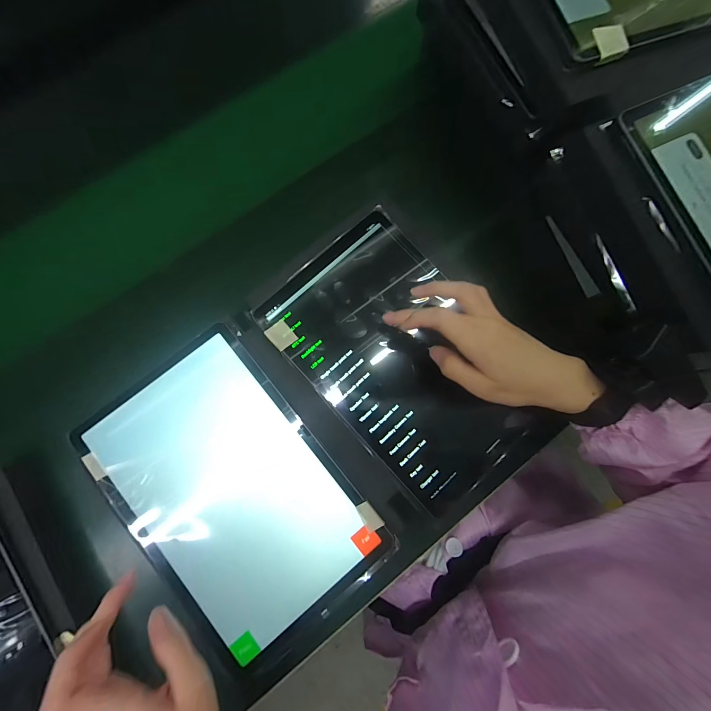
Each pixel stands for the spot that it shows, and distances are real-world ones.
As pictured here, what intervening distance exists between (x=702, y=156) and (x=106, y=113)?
60.4 cm

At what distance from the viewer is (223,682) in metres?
0.26

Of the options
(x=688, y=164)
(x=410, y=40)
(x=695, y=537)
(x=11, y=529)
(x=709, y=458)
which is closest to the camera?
(x=695, y=537)

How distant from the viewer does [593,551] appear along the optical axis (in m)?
0.23

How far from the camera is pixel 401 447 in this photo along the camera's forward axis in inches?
11.82

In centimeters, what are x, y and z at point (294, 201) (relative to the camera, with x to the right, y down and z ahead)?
(-6.7, -17.0, 36.3)

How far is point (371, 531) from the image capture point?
28.5 cm

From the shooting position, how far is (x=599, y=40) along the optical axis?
9.55 inches

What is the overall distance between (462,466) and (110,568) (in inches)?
13.63

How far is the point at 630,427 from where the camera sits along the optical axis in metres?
0.26

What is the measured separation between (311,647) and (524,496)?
0.28m

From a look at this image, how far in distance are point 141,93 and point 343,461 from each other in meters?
0.51

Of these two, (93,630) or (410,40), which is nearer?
(93,630)

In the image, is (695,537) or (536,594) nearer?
(695,537)

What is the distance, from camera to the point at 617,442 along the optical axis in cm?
26.5

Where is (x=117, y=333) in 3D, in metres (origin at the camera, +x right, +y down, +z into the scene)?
(-0.247, -0.023, 0.341)

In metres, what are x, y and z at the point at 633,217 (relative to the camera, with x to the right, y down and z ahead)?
(0.203, -0.101, 0.240)

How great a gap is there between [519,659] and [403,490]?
0.13 m

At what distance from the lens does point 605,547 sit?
227 millimetres

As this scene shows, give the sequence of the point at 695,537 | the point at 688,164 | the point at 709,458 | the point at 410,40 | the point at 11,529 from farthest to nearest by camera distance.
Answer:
the point at 410,40
the point at 11,529
the point at 709,458
the point at 688,164
the point at 695,537

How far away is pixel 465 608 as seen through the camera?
0.28m

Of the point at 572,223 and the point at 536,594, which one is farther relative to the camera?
the point at 572,223

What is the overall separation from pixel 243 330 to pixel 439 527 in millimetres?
257
